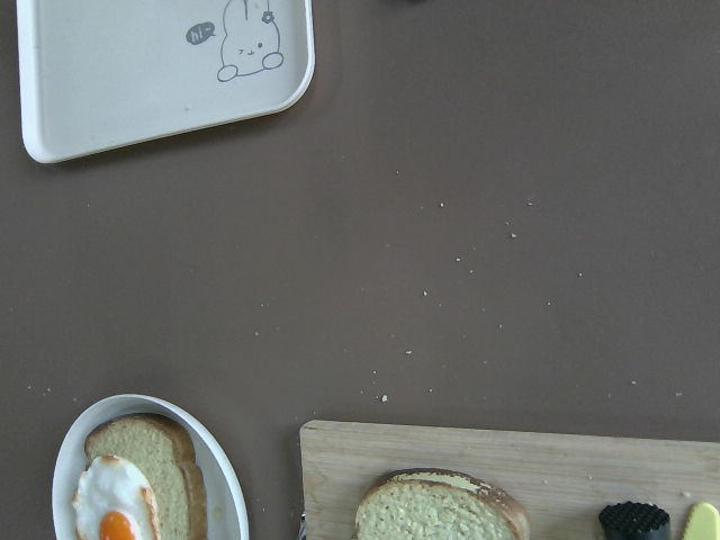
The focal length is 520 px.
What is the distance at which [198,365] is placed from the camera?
41.1cm

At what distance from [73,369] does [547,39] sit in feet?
1.523

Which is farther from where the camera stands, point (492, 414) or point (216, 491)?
point (216, 491)

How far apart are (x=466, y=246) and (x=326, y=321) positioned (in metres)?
0.111

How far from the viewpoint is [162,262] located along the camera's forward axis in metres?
0.428

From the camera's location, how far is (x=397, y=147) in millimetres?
345

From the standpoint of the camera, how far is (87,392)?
1.522 ft

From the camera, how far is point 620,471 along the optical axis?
10.92 inches

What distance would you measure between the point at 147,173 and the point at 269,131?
123mm

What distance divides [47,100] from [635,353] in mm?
525

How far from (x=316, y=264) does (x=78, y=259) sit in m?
0.244

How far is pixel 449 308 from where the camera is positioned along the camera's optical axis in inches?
13.02

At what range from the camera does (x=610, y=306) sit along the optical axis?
0.294 meters

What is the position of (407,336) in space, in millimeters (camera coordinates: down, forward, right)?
(45, 342, 31)

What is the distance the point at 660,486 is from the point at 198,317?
0.327 metres

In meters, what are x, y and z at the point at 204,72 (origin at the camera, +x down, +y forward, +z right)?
(-0.154, 0.408, -0.123)

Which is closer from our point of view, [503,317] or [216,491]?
[503,317]

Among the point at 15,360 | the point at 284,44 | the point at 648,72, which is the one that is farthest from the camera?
the point at 15,360

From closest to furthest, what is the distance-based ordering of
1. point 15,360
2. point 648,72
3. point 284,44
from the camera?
point 648,72
point 284,44
point 15,360

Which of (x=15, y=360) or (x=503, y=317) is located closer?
(x=503, y=317)

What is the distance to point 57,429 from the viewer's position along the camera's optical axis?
480 mm

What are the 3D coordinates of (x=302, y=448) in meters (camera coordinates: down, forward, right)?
(0.122, 0.354, -0.040)

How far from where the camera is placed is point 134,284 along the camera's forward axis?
0.440m
